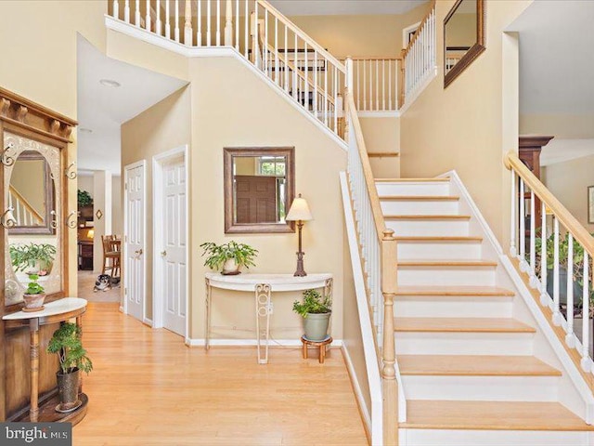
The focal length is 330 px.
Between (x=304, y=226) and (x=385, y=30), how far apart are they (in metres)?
4.78

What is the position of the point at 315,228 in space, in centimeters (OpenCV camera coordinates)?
(19, 5, 350)

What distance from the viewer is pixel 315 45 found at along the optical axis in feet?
11.2

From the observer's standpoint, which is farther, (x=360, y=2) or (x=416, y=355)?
(x=360, y=2)

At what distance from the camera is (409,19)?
6.11m

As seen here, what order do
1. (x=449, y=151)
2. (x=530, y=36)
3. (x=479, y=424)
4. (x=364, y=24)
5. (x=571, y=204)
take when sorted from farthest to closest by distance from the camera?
(x=364, y=24) > (x=571, y=204) > (x=449, y=151) > (x=530, y=36) > (x=479, y=424)

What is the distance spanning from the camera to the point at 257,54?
11.4 feet

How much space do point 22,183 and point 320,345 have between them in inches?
102

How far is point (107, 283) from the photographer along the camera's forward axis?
640cm

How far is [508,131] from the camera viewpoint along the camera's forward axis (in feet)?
8.07

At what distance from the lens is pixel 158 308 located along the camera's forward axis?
403cm

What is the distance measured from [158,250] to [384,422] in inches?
129

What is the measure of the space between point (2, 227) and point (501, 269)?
130 inches

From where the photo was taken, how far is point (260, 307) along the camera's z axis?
3.38 meters

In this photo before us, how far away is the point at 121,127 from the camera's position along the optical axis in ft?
15.7

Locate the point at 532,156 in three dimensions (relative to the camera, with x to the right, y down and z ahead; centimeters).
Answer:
(214, -60, 298)

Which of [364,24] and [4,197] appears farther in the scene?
[364,24]

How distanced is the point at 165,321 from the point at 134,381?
1374 millimetres

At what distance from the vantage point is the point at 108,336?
3.71 metres

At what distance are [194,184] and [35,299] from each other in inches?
70.5

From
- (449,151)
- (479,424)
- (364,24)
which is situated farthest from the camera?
(364,24)

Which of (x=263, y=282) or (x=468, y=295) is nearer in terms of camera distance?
(x=468, y=295)

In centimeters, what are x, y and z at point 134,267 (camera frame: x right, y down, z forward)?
(-223, 60, 449)
